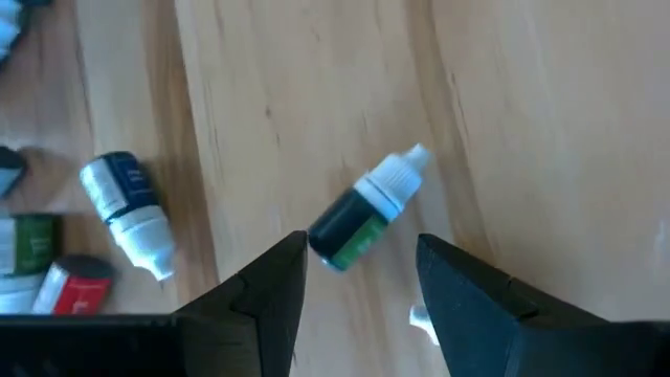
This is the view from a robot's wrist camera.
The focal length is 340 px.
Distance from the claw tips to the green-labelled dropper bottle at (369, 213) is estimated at 1.2 cm.
